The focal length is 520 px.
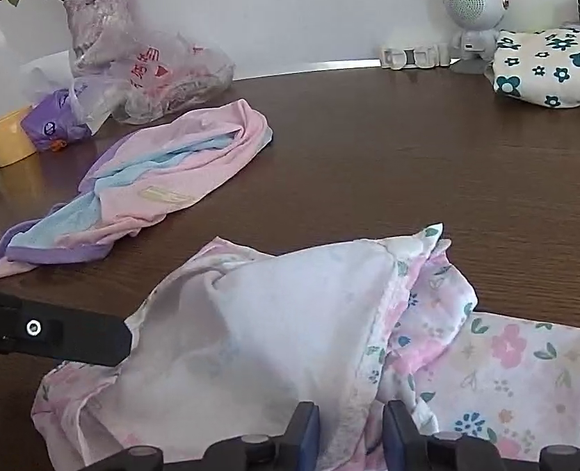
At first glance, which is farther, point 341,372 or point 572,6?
point 572,6

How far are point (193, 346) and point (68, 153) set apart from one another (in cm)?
63.3

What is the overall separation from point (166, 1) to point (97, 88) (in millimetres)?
279

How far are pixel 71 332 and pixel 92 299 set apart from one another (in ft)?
0.439

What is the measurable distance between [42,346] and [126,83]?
2.129ft

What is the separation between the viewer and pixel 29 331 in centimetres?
16.5

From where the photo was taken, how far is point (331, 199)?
1.118ft

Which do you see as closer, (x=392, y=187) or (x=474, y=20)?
(x=392, y=187)

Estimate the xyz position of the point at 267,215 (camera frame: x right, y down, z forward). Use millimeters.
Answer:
(-15, -14, 341)

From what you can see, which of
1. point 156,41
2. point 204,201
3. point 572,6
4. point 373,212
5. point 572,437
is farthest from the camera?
point 156,41

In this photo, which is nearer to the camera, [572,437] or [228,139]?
[572,437]

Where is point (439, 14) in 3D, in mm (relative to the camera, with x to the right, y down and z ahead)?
(197, -312, 656)

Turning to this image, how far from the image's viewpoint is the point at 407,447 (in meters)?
0.099

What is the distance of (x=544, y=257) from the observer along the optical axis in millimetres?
231

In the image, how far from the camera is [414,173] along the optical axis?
352 millimetres

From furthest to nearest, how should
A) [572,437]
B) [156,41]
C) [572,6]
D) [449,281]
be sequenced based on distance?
[156,41] > [572,6] > [449,281] > [572,437]

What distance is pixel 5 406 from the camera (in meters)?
0.226

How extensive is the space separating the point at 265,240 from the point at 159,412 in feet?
0.544

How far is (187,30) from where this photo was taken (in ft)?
2.906

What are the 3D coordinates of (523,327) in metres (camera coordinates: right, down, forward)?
(0.082, 0.031, 0.167)

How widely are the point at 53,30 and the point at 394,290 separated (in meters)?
1.250

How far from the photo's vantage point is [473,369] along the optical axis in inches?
6.23

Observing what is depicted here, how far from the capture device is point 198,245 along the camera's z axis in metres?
0.327
